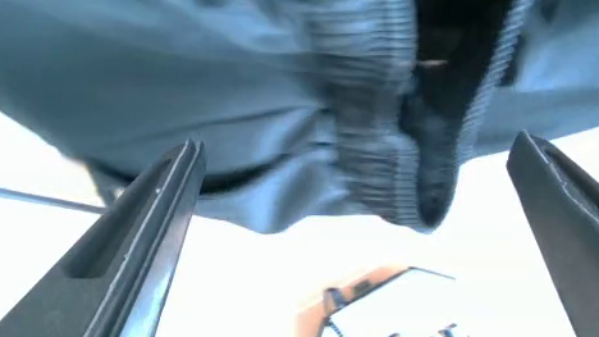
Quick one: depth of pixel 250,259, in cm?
111.8
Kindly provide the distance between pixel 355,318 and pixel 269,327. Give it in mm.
243
